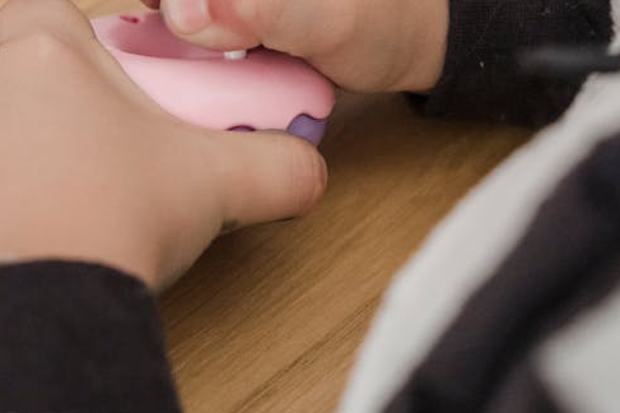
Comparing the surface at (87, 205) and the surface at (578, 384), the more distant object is the surface at (87, 205).
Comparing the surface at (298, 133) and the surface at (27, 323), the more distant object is the surface at (298, 133).
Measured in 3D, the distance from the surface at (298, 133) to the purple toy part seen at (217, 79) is 2.5 centimetres.
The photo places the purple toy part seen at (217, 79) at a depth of 52.5 centimetres.
